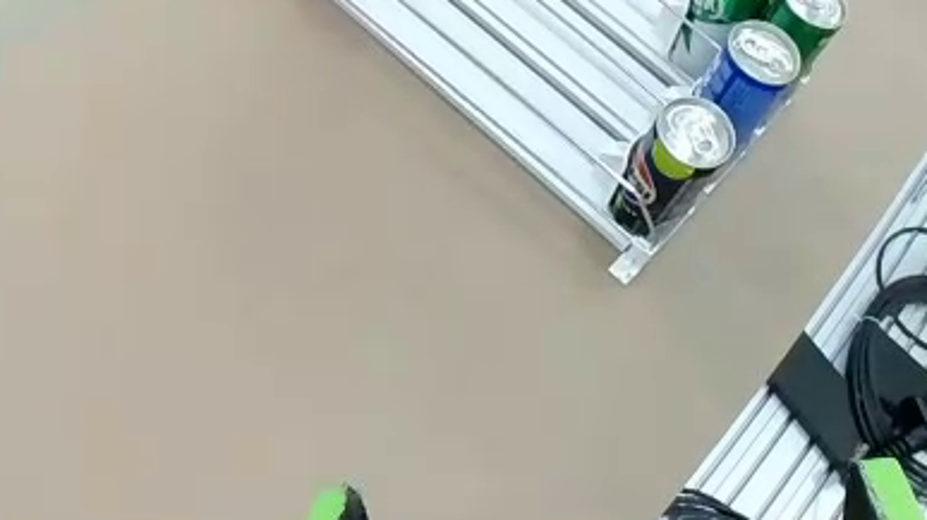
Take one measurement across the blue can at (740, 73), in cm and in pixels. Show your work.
Physical span ≈ 4.9 cm
Edges: (717, 56), (777, 100)
Apparent span = √((777 − 717)² + (100 − 56)²) = 74 px
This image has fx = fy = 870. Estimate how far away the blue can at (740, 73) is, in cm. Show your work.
Distance = focal length × physical span ÷ apparent span = 870 × 4.9 ÷ 74 = 57.6 cm
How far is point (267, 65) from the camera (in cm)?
63.0
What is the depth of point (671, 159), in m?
0.524
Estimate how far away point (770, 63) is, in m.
0.542
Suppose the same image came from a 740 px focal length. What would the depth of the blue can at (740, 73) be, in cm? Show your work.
Distance = focal length × physical span ÷ apparent span = 740 × 4.9 ÷ 74 = 49.0 cm
